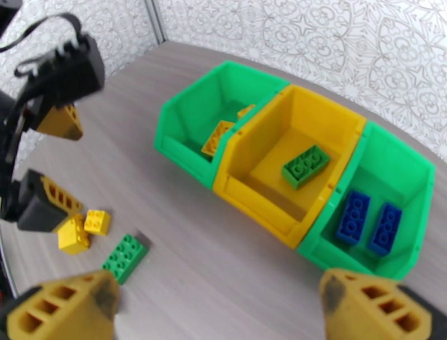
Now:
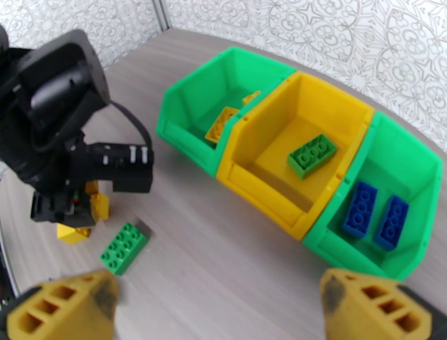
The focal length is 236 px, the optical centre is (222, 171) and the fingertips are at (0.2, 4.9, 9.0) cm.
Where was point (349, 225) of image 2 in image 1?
[342, 233]
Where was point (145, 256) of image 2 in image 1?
[145, 266]
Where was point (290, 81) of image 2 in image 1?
[283, 94]
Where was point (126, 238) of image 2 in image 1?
[126, 249]
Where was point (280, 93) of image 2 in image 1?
[274, 106]
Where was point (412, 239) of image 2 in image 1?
[405, 243]
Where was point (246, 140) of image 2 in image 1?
[241, 153]
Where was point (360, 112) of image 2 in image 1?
[352, 123]
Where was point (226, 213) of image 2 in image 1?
[222, 224]
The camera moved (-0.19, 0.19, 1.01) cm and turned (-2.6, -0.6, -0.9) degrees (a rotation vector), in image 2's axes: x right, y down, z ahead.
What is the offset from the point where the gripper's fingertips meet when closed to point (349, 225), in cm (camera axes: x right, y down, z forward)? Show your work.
Same point in image 1: (342, 233)
Lens distortion: small
With the camera's turn undone = (342, 233) rotated by (2.6, 0.6, 0.9) degrees = (343, 224)
Shift in x = 343 - 349 = -6 px, too small to triangulate
Depth ~ 22.8 cm
Right of the camera ~ 14.3 cm
Down from the camera ~ 6.0 cm
Offset = (right, down, depth) - fingertips = (14.3, 6.0, 22.8) - (0.2, 4.9, 9.0) = (14.1, 1.1, 13.8) cm
Would closing now pinch that exact spot? no
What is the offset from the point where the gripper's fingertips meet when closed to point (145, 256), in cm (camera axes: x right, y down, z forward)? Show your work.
Same point in image 1: (145, 266)
Lens distortion: small
With the camera's turn undone = (145, 266) rotated by (2.6, 0.6, 0.9) degrees = (148, 252)
Shift in y = 252 - 256 = -4 px, too small to triangulate
Depth ~ 26.5 cm
Right of the camera ~ -9.5 cm
Down from the camera ~ 10.4 cm
Offset = (right, down, depth) - fingertips = (-9.5, 10.4, 26.5) - (0.2, 4.9, 9.0) = (-9.7, 5.5, 17.5) cm
Would closing now pinch that exact spot? no
